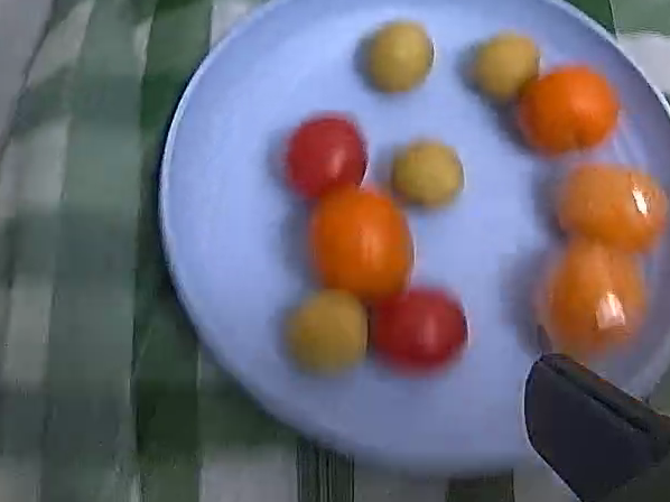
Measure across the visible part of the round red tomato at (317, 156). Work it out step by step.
True size: about 2.9 cm
Opposite edges: (285, 167), (364, 141)
Size in pixels = sqrt((364 - 285)^2 + (167 - 141)^2) = 83 px
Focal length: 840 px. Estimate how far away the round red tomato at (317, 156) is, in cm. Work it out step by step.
Distance = focal length * true size / size in pixels = 840 * 2.9 / 83 = 29.3 cm
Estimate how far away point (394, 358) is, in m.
0.262
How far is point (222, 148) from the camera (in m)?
0.300
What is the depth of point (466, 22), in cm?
32.9
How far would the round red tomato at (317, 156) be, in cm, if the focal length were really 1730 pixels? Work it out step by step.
Distance = focal length * true size / size in pixels = 1730 * 2.9 / 83 = 60.4 cm
